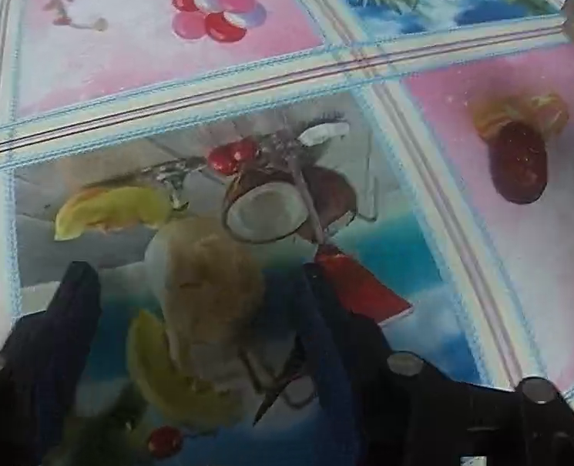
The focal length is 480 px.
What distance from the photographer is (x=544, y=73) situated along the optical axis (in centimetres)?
18.6

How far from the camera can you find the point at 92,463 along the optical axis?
4.32 inches

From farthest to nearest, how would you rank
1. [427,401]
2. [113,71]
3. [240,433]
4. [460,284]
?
[113,71] → [460,284] → [240,433] → [427,401]

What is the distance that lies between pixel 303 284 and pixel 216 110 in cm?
7.9

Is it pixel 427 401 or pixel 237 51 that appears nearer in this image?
pixel 427 401

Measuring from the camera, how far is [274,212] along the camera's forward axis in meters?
0.146

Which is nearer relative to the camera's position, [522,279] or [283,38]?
[522,279]

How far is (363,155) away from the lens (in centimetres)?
15.8

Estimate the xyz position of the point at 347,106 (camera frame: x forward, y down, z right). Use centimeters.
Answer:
(16.6, -4.4, 2.3)

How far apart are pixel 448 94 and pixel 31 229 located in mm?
159

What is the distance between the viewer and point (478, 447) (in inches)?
3.03

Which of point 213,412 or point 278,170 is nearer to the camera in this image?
point 213,412

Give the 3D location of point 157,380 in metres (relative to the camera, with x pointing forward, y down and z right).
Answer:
(0.122, 0.041, -0.033)

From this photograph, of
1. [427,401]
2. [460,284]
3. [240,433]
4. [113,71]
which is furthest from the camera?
[113,71]

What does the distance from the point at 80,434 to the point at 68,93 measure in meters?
0.124

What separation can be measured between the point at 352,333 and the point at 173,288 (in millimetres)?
60

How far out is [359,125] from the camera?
163mm

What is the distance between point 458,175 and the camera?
0.517ft

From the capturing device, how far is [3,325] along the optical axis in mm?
122

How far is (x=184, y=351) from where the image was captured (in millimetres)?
126

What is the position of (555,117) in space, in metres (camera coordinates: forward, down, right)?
(0.174, -0.042, 0.116)

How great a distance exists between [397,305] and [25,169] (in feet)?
0.425

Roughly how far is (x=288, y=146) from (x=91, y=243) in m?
0.071
